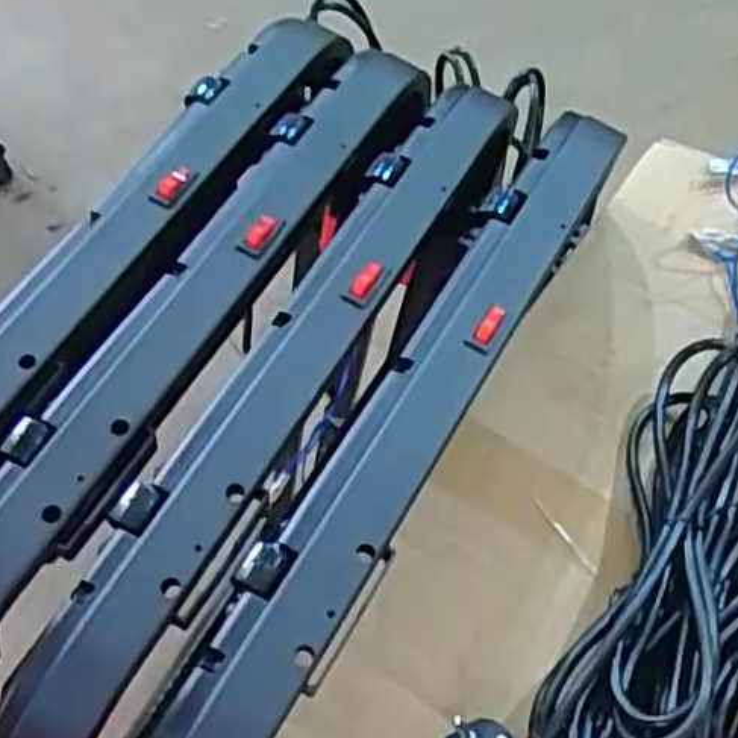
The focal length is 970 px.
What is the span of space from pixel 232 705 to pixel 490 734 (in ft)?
0.40

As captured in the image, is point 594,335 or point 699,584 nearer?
point 699,584

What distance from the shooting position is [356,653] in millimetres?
504

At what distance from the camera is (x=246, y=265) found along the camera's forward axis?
1.729ft

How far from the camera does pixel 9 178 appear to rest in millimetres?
2220

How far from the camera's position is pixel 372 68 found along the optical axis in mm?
617

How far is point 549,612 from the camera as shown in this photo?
20.00 inches

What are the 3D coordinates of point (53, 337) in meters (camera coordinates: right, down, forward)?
(-0.163, -0.016, 0.516)

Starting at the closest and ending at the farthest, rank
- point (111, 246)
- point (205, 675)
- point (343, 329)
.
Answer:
1. point (205, 675)
2. point (343, 329)
3. point (111, 246)

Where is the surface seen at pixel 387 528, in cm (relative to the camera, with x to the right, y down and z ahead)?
(0.8, 7.1, 43.5)

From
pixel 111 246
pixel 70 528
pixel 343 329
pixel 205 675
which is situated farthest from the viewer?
pixel 111 246

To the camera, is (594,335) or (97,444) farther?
(594,335)

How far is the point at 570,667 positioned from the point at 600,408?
177 mm

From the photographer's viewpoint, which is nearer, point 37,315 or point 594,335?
point 37,315

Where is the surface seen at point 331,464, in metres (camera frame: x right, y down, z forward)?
(-0.017, 0.044, 0.445)

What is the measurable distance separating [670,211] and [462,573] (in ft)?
0.96

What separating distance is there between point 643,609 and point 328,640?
5.92 inches

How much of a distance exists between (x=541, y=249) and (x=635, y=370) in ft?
0.41

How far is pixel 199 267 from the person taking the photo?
52.5 cm

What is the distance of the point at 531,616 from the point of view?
0.51 metres

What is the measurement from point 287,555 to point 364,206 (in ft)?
0.69

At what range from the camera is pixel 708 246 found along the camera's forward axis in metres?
0.62

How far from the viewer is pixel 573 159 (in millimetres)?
520
